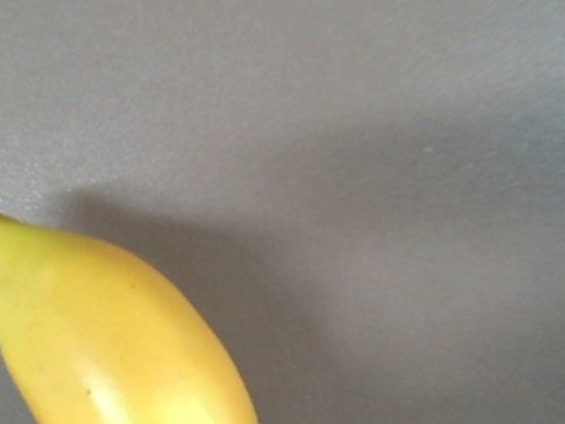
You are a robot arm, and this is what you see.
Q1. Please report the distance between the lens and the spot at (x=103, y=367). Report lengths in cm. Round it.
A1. 11

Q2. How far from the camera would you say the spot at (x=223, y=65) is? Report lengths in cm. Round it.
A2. 17

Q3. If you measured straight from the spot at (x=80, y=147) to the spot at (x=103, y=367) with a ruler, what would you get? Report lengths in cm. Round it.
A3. 8

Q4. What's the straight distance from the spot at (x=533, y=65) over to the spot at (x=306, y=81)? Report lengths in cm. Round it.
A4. 6

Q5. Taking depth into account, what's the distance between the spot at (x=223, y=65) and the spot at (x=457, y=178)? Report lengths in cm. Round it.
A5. 7

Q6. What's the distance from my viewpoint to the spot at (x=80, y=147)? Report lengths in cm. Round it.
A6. 17

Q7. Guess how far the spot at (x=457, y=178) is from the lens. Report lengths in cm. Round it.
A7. 17

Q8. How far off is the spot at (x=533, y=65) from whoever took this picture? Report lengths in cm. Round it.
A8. 17

